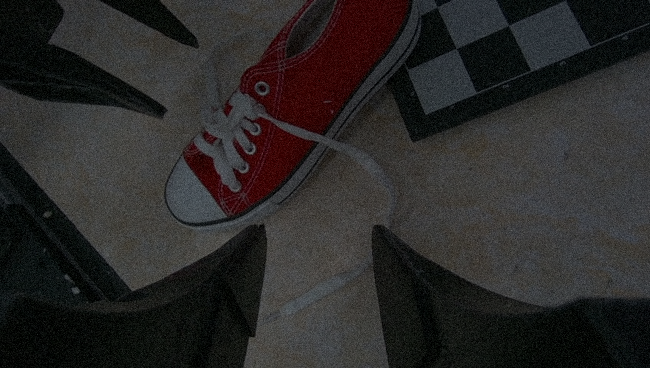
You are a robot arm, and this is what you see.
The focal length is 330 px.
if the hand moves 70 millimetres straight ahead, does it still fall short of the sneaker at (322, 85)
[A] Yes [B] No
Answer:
A
